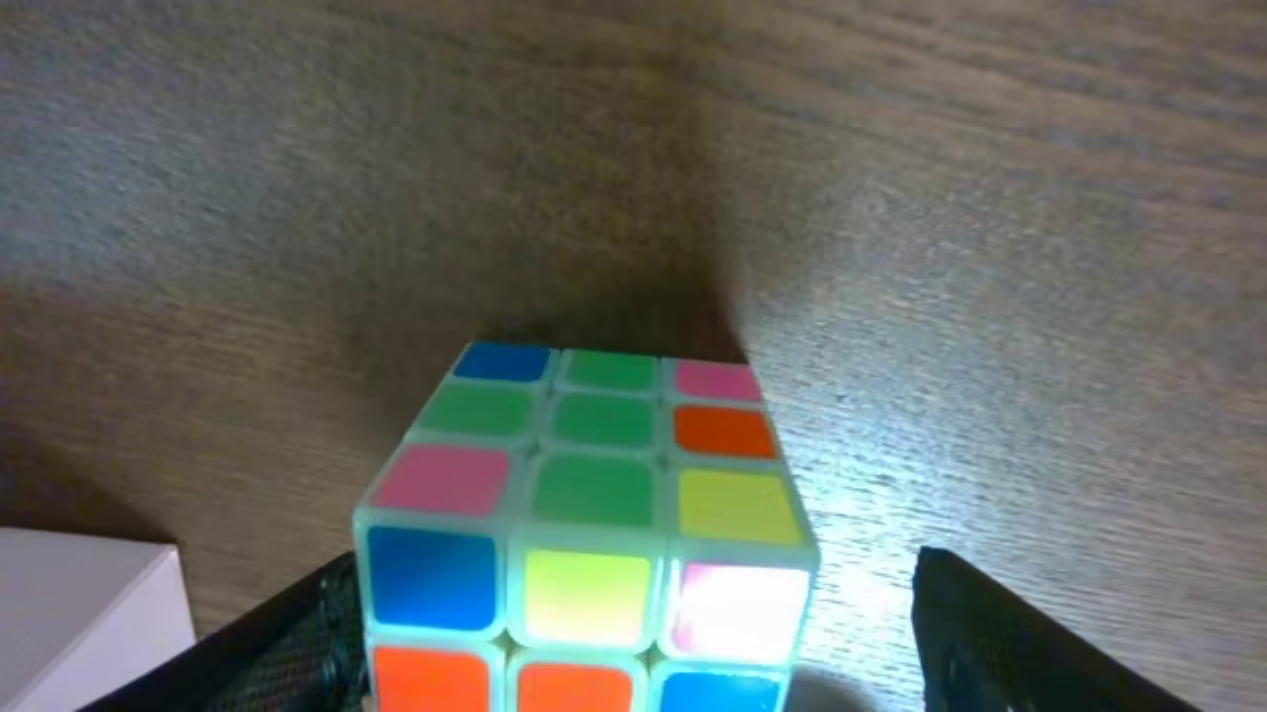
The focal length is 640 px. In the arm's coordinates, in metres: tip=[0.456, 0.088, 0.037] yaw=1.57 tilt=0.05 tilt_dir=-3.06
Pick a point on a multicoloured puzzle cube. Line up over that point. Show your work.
Multicoloured puzzle cube: at (586, 550)
Going straight down, the gripper lands at: (626, 589)
Gap right in the picture ≈ -0.005 m
Gap up in the picture ≈ 0.019 m
Picture right, in the arm's axes = (cos(yaw), sin(yaw)) = (cos(1.57), sin(1.57)) = (0.001, 1.000)
Picture up, in the arm's axes = (-sin(yaw), cos(yaw)) = (-1.000, 0.001)
Move = gap right × picture right + gap up × picture up = -0.005 × (0.001, 1.000) + 0.019 × (-1.000, 0.001) = (-0.019, -0.005) m
Target = tip + move = (0.456, 0.088) + (-0.019, -0.005) = (0.437, 0.083) m
Distance to move = √((-0.019)² + (-0.005)²) = 0.01965 m
Lined up before the move (within 0.02 m)? 0.01965 < 0.02, so yes
